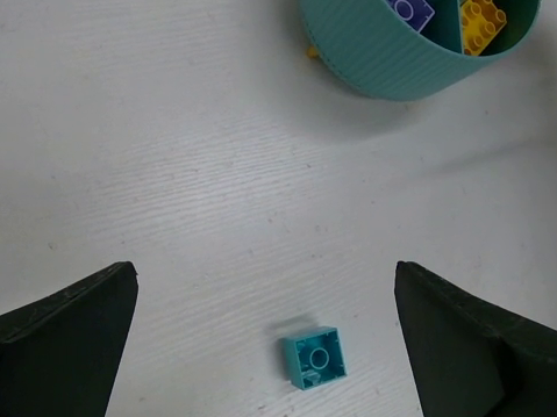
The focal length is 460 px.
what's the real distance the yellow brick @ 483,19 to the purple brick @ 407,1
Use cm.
6.9
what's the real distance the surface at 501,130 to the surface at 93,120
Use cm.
33.5
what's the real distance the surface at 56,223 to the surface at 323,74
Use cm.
21.3
